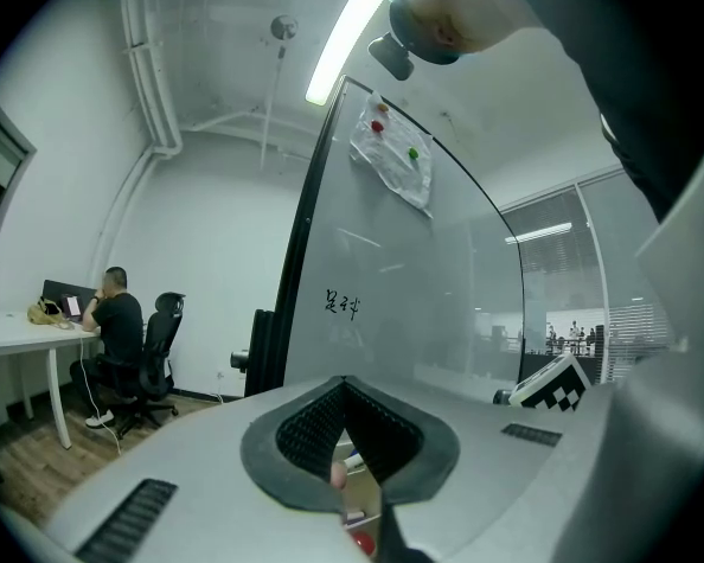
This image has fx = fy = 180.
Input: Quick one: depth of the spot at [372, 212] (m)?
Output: It's roughly 0.262 meters from the lens.
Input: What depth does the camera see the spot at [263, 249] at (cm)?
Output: The depth is 198.4 centimeters.
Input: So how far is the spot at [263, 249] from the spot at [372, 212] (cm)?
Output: Around 205.5 centimeters.
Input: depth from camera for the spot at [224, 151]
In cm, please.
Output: It's roughly 183.1 centimeters from the lens.
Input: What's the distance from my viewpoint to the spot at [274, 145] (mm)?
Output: The depth is 2107 millimeters.
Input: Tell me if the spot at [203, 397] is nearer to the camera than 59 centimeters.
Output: No
